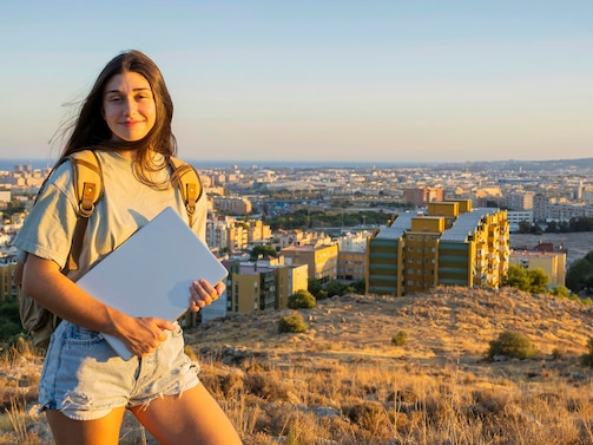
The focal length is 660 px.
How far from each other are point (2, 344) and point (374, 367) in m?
5.47

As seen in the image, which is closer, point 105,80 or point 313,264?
point 105,80

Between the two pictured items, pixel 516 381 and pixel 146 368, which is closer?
pixel 146 368

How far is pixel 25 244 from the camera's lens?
55.9 inches

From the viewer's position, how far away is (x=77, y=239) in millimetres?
1498

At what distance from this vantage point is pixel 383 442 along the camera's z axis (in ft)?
10.9

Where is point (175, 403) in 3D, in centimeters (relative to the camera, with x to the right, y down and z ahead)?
(-28, 42, 155)

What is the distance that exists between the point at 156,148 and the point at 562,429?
9.18 ft

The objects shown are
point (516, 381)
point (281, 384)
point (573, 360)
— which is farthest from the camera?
point (573, 360)

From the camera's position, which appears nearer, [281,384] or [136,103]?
[136,103]

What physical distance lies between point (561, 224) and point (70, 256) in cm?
8259

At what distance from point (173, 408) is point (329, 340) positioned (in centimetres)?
1164

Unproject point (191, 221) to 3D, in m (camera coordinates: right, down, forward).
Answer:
(-0.27, 0.00, 1.68)

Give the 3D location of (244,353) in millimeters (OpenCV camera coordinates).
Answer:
(-734, 1850, 9439)

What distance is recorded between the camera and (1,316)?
25.2m

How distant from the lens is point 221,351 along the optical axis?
944 centimetres

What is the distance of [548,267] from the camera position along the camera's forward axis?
35.7 meters

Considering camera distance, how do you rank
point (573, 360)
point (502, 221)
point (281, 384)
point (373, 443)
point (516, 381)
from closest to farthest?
1. point (373, 443)
2. point (281, 384)
3. point (516, 381)
4. point (573, 360)
5. point (502, 221)

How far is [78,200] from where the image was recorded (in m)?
1.44

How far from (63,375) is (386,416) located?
276 cm

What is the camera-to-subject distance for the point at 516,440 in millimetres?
3191

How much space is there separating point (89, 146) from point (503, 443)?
2578 millimetres

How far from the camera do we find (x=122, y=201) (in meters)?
1.54
